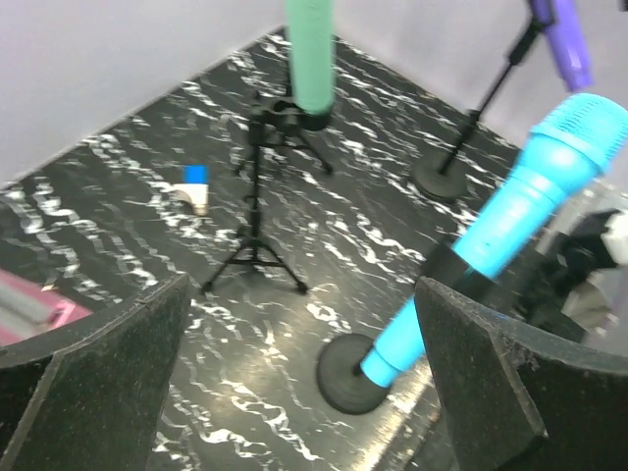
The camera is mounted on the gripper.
(1) Does 4 cm of forward motion undershoot the cyan microphone at <510, 216>, in terms of where the gripper's fingertips end up? Reply YES or NO.
Solution: YES
(2) Is the cyan microphone at <510, 216> left or right of the fingertips from this viewpoint?
Solution: right
(3) Camera directions only: what left/right, up/down and forward/back move takes the green microphone at <311, 53> to the cyan microphone at <510, 216>? (Unit: cm) Positive means right and down and forward.
Solution: 12.5, 12.1, -3.8
